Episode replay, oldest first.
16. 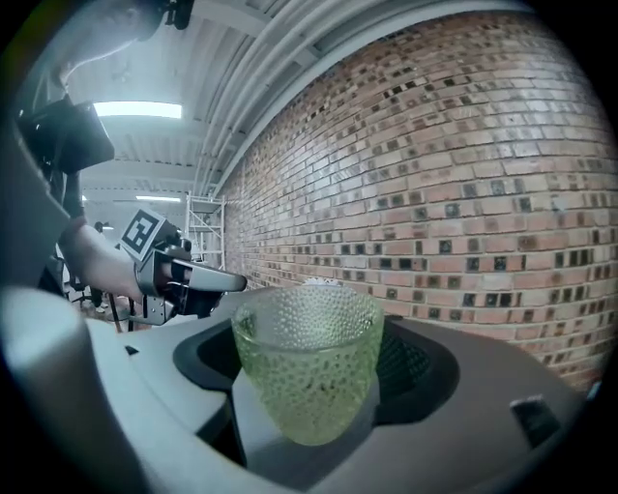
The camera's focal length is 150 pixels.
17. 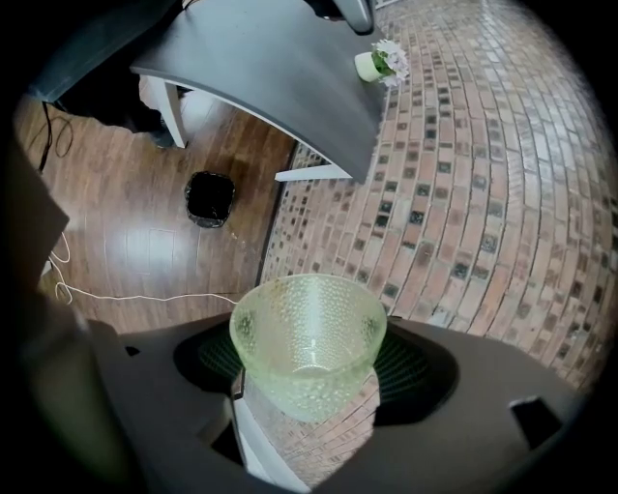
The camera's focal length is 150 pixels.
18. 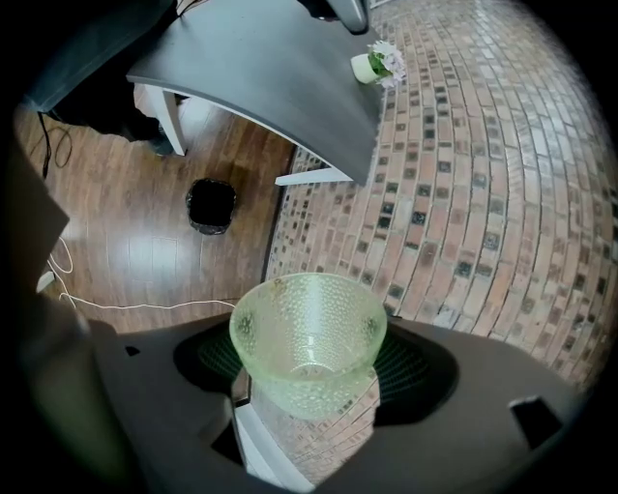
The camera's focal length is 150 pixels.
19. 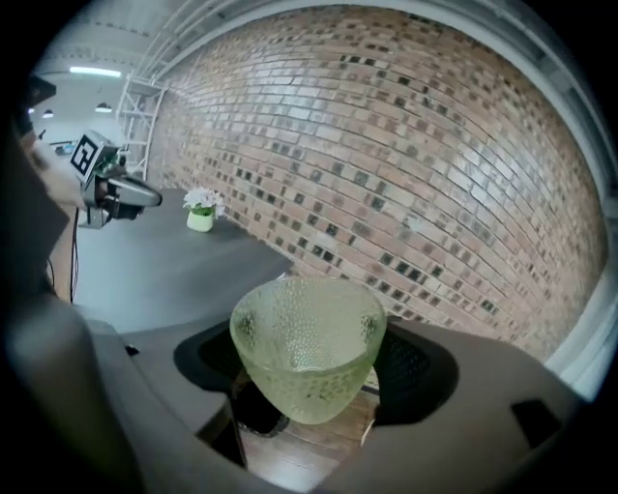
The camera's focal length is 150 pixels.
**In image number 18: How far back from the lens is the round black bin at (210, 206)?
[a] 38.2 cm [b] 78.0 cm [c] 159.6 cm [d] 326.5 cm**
[b]

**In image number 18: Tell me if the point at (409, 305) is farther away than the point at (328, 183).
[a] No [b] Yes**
[a]

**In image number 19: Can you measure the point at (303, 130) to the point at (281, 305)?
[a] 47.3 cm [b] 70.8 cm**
[b]

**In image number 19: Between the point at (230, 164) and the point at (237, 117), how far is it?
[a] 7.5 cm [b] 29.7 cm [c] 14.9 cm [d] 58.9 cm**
[b]

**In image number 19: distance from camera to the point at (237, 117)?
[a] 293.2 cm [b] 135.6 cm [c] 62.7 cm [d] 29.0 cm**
[c]

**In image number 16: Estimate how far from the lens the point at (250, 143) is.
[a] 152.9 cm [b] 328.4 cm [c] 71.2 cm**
[a]

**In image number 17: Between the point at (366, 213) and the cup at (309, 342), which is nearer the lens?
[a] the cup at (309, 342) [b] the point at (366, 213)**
[a]

